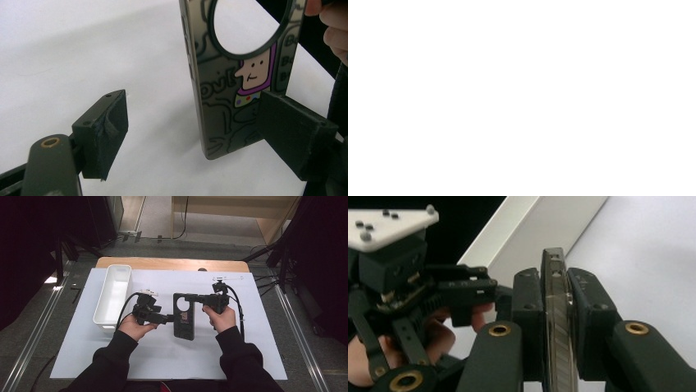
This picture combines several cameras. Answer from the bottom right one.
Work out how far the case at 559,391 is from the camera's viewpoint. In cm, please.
8.8 centimeters.
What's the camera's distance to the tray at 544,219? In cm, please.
33.6 centimeters.
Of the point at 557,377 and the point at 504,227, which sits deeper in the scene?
The point at 504,227.
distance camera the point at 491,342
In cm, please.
7.1 centimeters.
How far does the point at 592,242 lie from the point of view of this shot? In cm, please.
36.2 centimeters.
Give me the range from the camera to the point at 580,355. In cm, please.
8.3 centimeters.
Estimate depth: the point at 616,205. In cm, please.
36.6 centimeters.
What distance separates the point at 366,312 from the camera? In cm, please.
18.1 centimeters.
